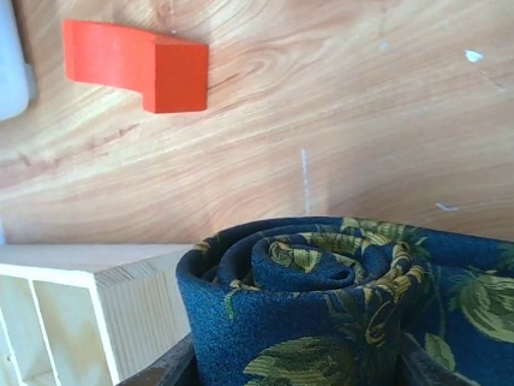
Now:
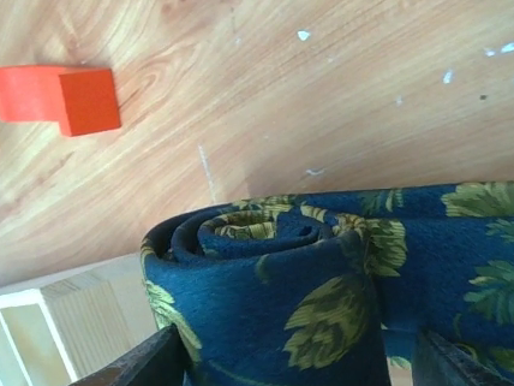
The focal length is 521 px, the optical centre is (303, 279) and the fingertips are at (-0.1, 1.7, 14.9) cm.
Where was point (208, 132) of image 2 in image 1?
[317, 137]
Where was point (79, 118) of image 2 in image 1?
[166, 94]
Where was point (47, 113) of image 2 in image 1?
[124, 80]
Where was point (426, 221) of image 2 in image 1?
out of view
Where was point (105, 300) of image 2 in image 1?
[157, 292]
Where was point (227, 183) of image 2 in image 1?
[328, 196]
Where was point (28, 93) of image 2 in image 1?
[104, 54]
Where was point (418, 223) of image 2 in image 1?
out of view
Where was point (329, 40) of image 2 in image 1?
[507, 68]
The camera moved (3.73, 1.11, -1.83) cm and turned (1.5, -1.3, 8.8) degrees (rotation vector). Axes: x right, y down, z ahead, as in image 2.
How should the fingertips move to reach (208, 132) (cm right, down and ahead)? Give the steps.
In image 1: (317, 137)
Lens distortion: small
Without the rotation = (317, 137) rotated by (-1.5, 1.3, -8.8) degrees = (308, 150)
Disparity in x = 308 − 208 = 100 px
Pixels from centre = 308 − 303 = 5 px
Depth = (focal length × move right − pixels from centre × move ahead) ÷ disparity = (521 × 3.73 − 5 × (-1.83)) ÷ 100 = (1943.33 − (-9.15)) ÷ 100 = 1952.48 ÷ 100 = 19.5 cm
Right of the camera = (x − centre x) × depth ÷ focal length = (208 − 303) × 19.5 ÷ 521 = -3.6 cm
Down from the camera = (y − centre y) × depth ÷ focal length = (132 − 279) × 19.5 ÷ 521 = -5.5 cm
From the fingertips = (right, down, depth) − fingertips = (-3.6, -5.5, 19.5) − (-0.1, 1.7, 14.9) = (-3.5, -7.2, 4.6) cm
Between the fingers? no
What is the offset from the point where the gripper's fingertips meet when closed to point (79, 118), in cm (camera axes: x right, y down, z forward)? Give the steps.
In image 1: (166, 94)
Lens distortion: small
Without the rotation = (166, 94) rotated by (-1.5, 1.3, -8.8) degrees = (154, 132)
Disparity in x = 154 − 79 = 75 px
Pixels from centre = 154 − 303 = -149 px
Depth = (focal length × move right − pixels from centre × move ahead) ÷ disparity = (521 × 3.73 − (-149) × (-1.83)) ÷ 75 = (1943.33 − 272.67) ÷ 75 = 1670.66 ÷ 75 = 22.3 cm
Right of the camera = (x − centre x) × depth ÷ focal length = (79 − 303) × 22.3 ÷ 521 = -9.6 cm
Down from the camera = (y − centre y) × depth ÷ focal length = (118 − 279) × 22.3 ÷ 521 = -6.9 cm
From the fingertips = (right, down, depth) − fingertips = (-9.6, -6.9, 22.3) − (-0.1, 1.7, 14.9) = (-9.5, -8.6, 7.4) cm
Between the fingers? no
